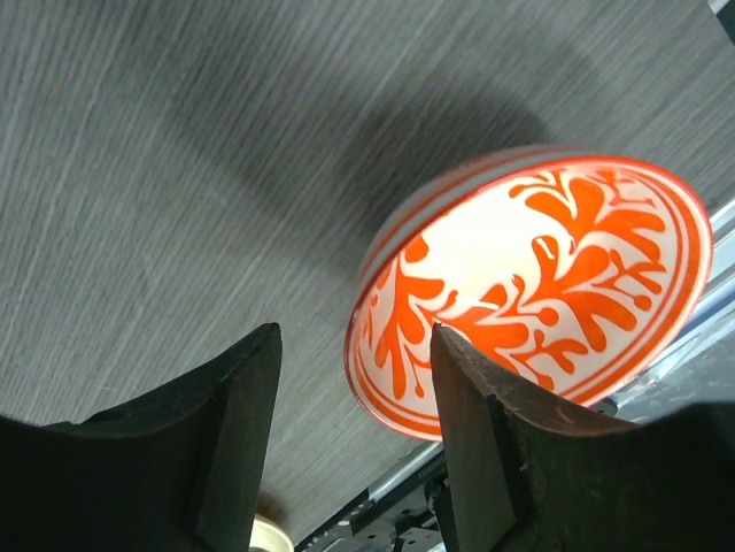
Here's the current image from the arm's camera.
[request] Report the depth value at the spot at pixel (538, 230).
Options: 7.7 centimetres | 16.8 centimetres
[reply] 16.8 centimetres
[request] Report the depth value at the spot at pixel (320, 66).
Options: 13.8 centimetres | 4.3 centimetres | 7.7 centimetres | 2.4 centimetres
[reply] 13.8 centimetres
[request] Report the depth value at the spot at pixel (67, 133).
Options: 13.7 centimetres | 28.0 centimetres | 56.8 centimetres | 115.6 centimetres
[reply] 13.7 centimetres
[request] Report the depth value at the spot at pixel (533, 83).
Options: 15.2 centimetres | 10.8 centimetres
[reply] 15.2 centimetres
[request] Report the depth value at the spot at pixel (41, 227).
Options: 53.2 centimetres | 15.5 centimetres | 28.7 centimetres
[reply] 15.5 centimetres
